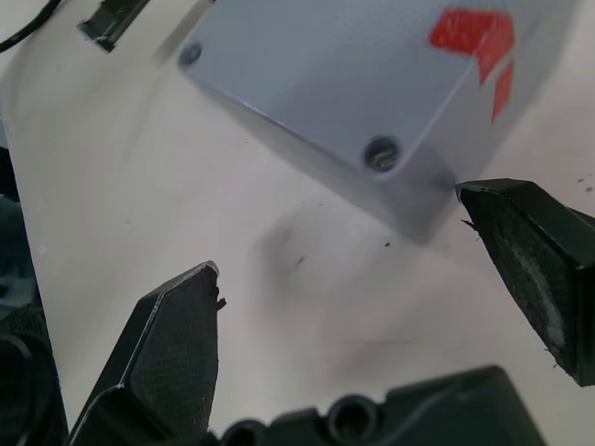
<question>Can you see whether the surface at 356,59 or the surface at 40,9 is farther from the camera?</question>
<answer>surface at 40,9</answer>
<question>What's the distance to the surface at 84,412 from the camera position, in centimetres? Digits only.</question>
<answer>6.2</answer>
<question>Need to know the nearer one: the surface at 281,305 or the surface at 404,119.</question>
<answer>surface at 404,119</answer>
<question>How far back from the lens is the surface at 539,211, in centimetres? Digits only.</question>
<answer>7.2</answer>
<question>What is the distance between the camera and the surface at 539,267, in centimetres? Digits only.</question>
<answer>7.1</answer>
